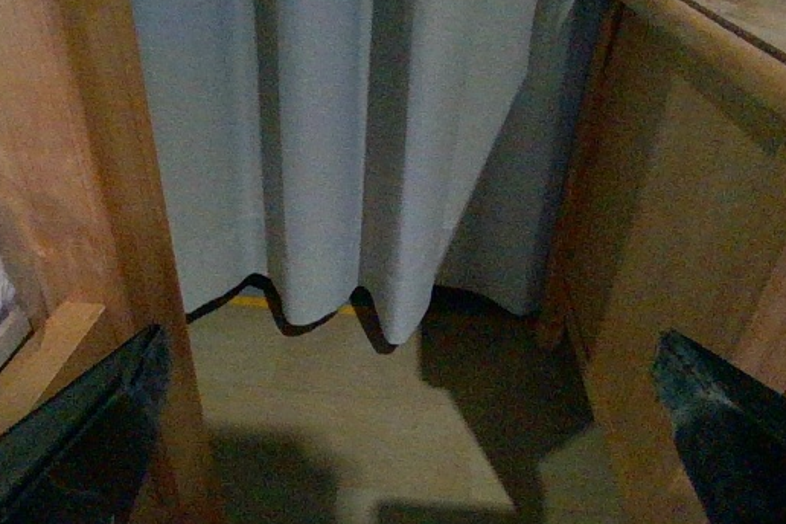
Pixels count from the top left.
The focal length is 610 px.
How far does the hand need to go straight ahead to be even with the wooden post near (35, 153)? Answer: 187 mm
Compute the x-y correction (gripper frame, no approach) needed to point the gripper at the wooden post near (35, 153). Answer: left 159 mm; down 45 mm
